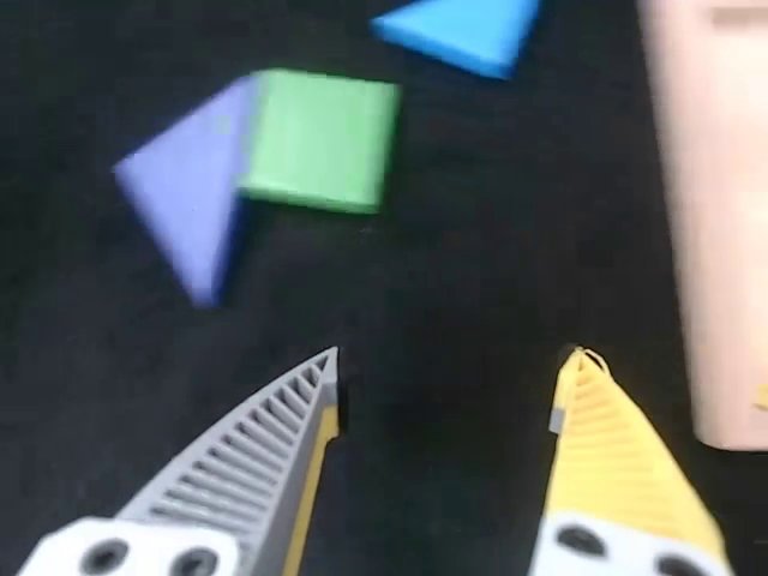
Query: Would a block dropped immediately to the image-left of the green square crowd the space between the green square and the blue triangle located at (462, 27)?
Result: no
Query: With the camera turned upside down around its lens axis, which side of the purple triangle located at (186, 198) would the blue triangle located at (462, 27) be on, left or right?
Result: left
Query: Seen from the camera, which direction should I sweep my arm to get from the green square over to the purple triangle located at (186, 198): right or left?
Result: left
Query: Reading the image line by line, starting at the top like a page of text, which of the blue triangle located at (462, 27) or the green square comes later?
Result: the green square
